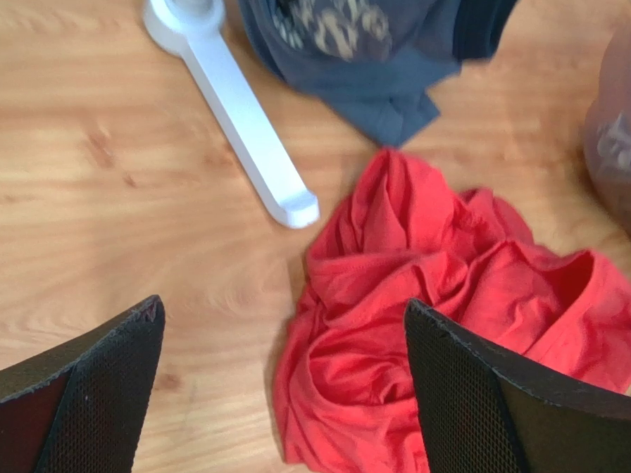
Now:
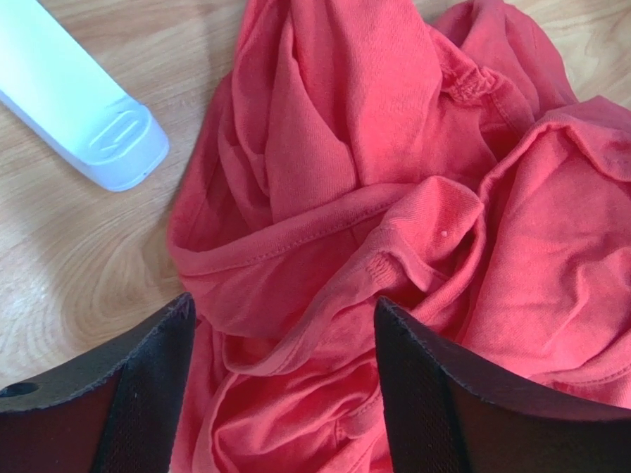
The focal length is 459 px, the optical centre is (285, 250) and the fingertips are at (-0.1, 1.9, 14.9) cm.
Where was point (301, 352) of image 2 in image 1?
[366, 317]
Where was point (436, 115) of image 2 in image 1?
[451, 230]
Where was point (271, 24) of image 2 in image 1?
[376, 177]
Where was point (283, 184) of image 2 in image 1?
[371, 240]
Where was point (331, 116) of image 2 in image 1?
[399, 217]
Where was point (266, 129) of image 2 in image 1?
[367, 217]
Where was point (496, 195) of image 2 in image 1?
[478, 269]
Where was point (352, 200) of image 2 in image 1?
[403, 252]
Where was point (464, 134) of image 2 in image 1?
[464, 242]
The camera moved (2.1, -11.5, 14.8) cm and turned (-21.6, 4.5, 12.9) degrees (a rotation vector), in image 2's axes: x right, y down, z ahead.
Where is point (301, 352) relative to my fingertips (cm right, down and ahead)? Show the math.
In image 1: (366, 317)
Lens distortion: small
Corrected for the turn = (366, 317) rotated by (21.6, -4.5, -12.9) degrees = (324, 127)
Disparity in y = 127 - 352 = -225 px
Pixels from centre = 127 - 250 = -123 px
Depth = (focal length * move down - pixels from centre * move ahead) / disparity = (459 * (-11.5) - (-123) * 14.8) / (-225) = (-5278.5 - (-1820.4)) / (-225) = -3458.1 / (-225) = 15.4 cm
Right of the camera = (x - centre x) * depth / focal length = (301 - 285) * 15.4 / 459 = 0.5 cm
Down from the camera = (y - centre y) * depth / focal length = (352 - 250) * 15.4 / 459 = 3.4 cm
Offset = (right, down, depth) - fingertips = (0.5, 3.4, 15.4) - (-0.1, 1.9, 14.9) = (0.6, 1.5, 0.5) cm
Would the fingertips close on that exact spot? maybe
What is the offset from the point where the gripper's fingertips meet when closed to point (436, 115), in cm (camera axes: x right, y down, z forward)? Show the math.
In image 1: (451, 230)
Lens distortion: small
Corrected for the turn = (451, 230) rotated by (21.6, -4.5, -12.9) degrees = (397, 12)
Disparity in y = 12 - 115 = -103 px
Pixels from centre = 12 - 250 = -238 px
Depth = (focal length * move down - pixels from centre * move ahead) / disparity = (459 * (-11.5) - (-238) * 14.8) / (-103) = (-5278.5 - (-3522.4)) / (-103) = -1756.1 / (-103) = 17.0 cm
Right of the camera = (x - centre x) * depth / focal length = (436 - 285) * 17.0 / 459 = 5.6 cm
Down from the camera = (y - centre y) * depth / focal length = (115 - 250) * 17.0 / 459 = -5.0 cm
Offset = (right, down, depth) - fingertips = (5.6, -5.0, 17.0) - (-0.1, 1.9, 14.9) = (5.7, -6.9, 2.1) cm
Would the fingertips close on that exact spot? no
